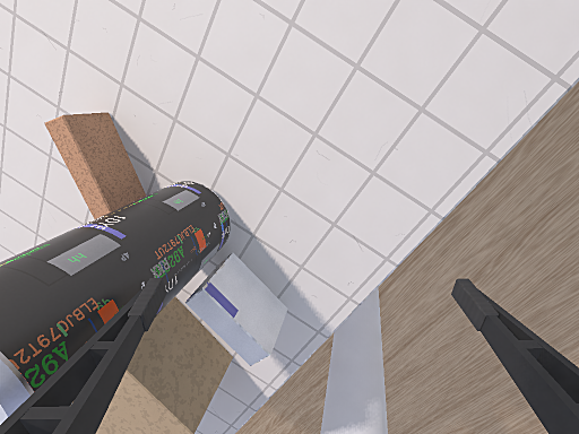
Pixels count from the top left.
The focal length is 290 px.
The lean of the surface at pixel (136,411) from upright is 90°.
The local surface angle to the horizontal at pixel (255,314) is 90°.
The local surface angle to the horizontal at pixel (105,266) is 90°.
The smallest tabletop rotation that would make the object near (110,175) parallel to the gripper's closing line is 73°.
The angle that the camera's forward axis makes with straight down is 26°.
